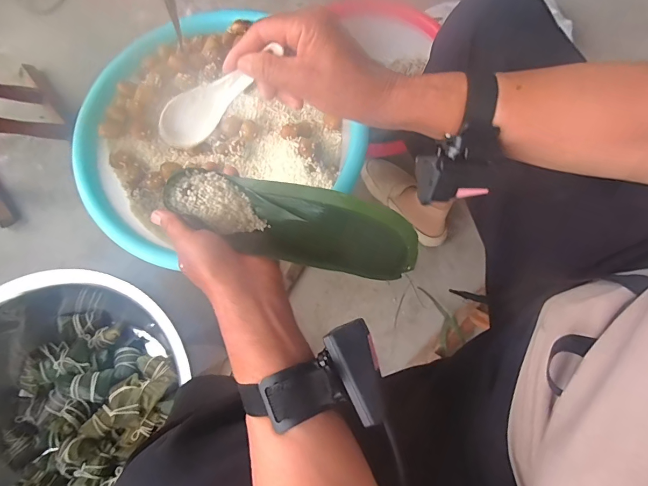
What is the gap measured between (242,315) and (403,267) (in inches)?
5.38

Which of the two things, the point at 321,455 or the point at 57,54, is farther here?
the point at 57,54

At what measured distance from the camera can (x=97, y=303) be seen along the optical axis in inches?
30.24

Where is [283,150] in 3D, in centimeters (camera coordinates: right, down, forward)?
(-5.6, -12.7, 52.8)

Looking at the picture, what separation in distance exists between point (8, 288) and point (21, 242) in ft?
0.89

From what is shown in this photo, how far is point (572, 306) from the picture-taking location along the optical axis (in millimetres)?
315

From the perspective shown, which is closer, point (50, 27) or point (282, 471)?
point (282, 471)

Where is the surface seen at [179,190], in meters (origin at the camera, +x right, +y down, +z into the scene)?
(-0.127, -0.047, 0.337)

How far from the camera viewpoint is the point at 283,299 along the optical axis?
0.30 metres

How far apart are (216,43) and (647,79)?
0.47 metres

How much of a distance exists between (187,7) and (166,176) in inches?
29.75

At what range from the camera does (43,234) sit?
2.860 feet

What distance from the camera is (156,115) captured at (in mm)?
516

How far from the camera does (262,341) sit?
0.889 ft

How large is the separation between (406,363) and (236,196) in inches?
21.40

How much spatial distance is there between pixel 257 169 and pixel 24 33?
104.0 cm

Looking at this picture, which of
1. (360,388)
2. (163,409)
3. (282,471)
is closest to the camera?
(282,471)

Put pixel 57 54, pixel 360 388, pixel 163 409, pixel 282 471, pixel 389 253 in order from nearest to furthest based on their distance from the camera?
pixel 282 471 < pixel 360 388 < pixel 389 253 < pixel 163 409 < pixel 57 54

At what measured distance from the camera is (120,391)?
67.0 centimetres

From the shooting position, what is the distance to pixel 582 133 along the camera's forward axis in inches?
10.73

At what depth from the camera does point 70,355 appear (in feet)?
2.27

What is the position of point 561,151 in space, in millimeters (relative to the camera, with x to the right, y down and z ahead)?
(178, -69, 287)

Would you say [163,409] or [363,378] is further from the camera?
[163,409]
